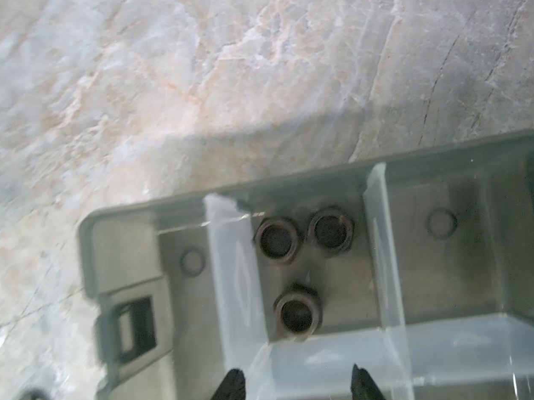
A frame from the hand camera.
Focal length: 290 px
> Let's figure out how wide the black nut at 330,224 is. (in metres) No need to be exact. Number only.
0.02
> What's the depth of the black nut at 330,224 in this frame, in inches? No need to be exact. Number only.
6
